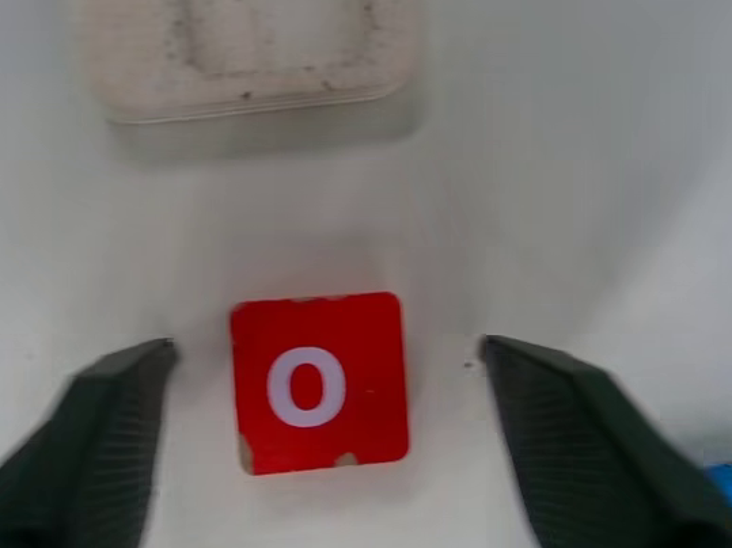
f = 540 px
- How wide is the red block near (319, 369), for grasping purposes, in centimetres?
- Looks like 3.1 cm.
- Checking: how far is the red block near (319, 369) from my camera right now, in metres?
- I'd say 0.097 m.
